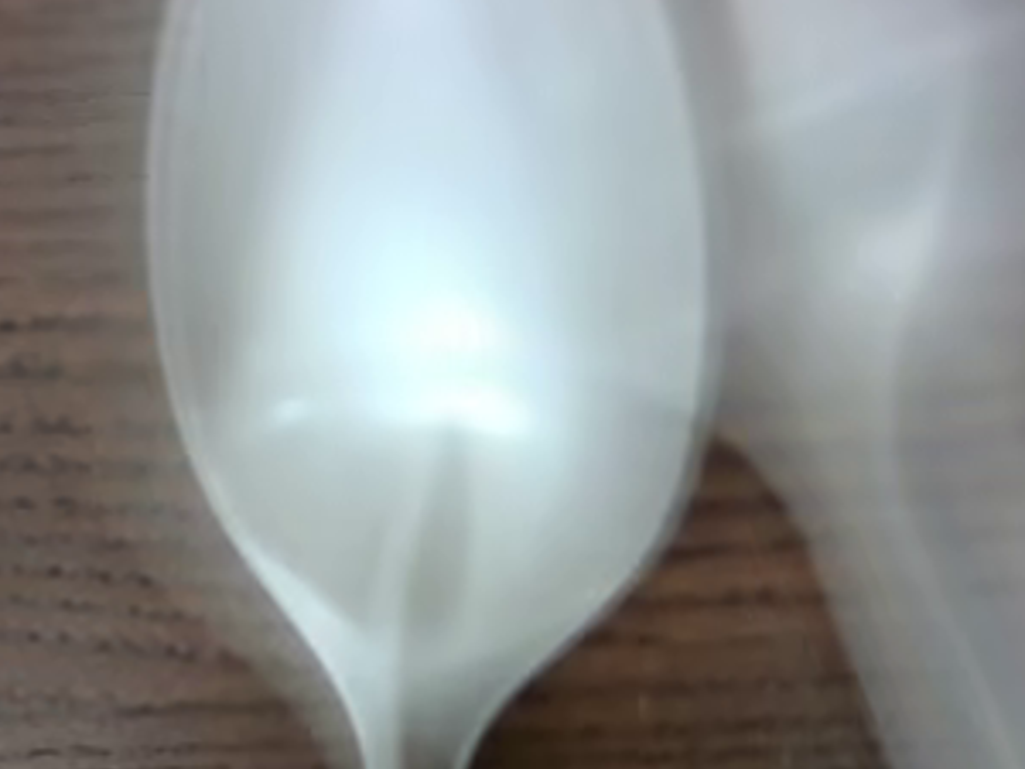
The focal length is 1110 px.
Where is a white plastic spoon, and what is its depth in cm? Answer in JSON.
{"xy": [432, 268], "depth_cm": 8.2}
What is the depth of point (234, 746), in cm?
9.6
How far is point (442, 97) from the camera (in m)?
0.079
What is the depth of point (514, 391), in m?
0.084
